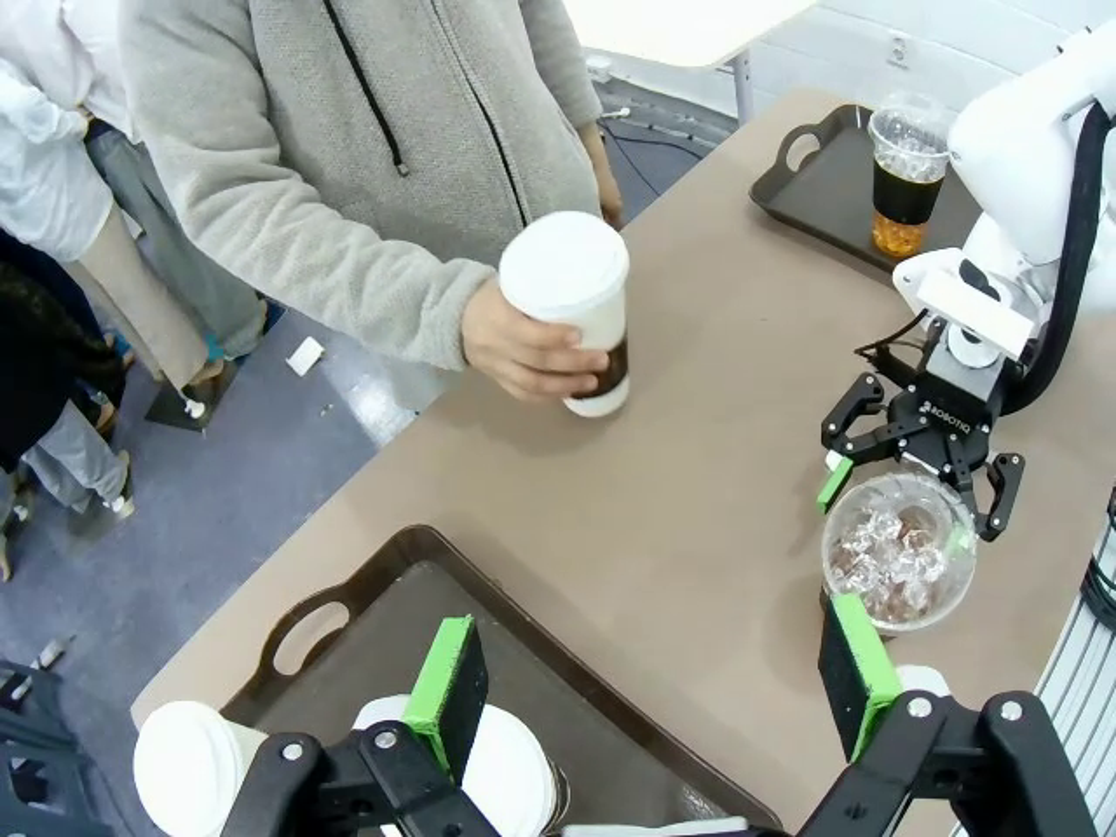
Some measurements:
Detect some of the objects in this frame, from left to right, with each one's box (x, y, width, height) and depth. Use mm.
brown serving tray: [223, 527, 556, 301]; 406 mm
brown serving tray: [750, 105, 230, 172]; 679 mm
clear plastic cup: [821, 473, 155, 163]; 308 mm
clear plastic cup: [868, 92, 84, 166]; 499 mm

